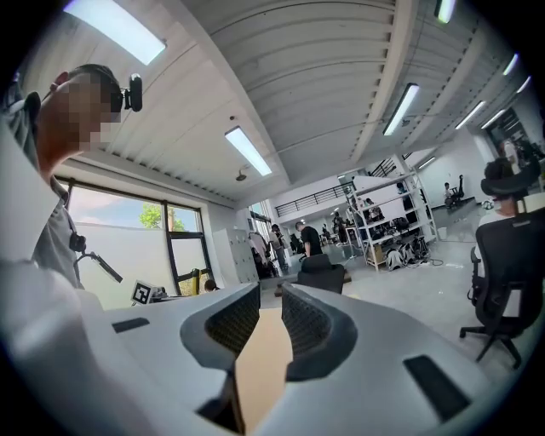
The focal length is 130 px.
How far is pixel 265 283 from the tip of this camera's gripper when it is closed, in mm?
3841

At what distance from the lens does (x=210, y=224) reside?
2877 millimetres

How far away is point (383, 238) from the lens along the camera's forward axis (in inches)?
91.54

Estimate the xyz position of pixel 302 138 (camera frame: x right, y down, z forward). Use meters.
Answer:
(0.564, -1.480, 2.076)

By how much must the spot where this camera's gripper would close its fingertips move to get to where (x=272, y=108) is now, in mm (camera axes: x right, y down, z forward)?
(25, -1523, 1283)

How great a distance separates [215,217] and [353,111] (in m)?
3.625

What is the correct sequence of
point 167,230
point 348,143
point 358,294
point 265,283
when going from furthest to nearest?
1. point 265,283
2. point 348,143
3. point 167,230
4. point 358,294

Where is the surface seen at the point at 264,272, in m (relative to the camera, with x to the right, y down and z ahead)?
(-0.226, 1.677, 3.914)

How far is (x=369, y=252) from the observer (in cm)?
265.0

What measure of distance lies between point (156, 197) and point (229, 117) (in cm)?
193.9

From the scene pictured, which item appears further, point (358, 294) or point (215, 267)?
point (215, 267)

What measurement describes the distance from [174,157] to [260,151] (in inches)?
56.92

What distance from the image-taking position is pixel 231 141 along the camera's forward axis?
1.366 meters

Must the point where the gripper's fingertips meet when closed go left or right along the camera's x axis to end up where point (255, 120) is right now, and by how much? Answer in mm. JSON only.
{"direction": "left", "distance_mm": 191}

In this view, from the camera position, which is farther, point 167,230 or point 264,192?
point 264,192

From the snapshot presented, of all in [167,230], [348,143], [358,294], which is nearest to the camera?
[358,294]

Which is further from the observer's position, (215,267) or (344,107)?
(215,267)

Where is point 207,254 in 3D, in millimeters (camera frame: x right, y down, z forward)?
(-1512, 805, 2809)

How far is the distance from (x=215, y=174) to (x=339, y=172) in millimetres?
3146

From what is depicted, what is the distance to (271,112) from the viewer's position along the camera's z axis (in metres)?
1.454

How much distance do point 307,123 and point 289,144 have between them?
1.677 ft

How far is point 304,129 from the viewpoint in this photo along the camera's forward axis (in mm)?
1856

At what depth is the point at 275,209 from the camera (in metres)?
5.355

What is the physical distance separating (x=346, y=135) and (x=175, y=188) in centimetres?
352.7

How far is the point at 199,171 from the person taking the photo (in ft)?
7.165

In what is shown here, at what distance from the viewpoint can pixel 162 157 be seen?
151.5 centimetres

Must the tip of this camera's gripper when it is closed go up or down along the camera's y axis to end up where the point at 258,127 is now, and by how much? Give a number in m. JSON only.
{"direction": "up", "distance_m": 1.241}
